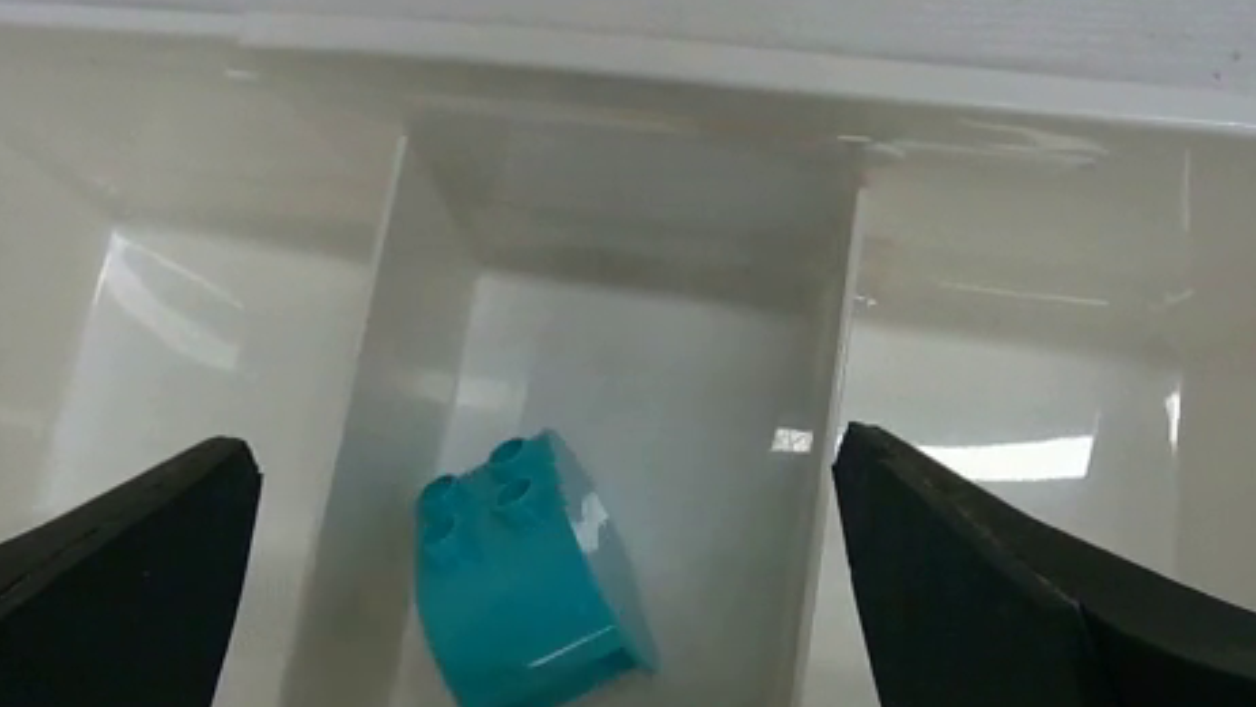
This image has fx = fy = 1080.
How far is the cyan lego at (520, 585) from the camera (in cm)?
21.1
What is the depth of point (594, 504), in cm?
23.8
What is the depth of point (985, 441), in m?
0.236
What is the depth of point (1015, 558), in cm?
9.5
